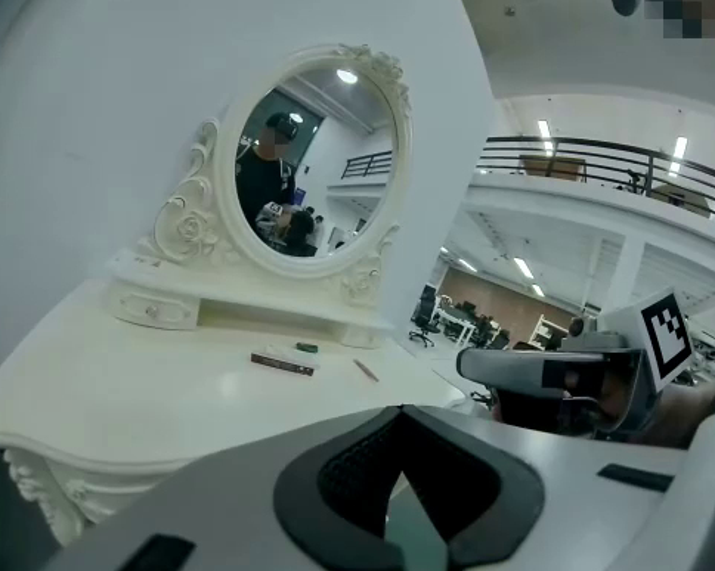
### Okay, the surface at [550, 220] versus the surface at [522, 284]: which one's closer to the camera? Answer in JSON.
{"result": "surface at [550, 220]"}

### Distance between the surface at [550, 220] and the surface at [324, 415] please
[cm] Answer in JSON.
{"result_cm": 318.6}

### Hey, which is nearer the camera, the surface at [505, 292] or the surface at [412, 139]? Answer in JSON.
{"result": "surface at [412, 139]"}

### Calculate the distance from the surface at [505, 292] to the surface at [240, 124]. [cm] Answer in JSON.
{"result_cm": 577.4}

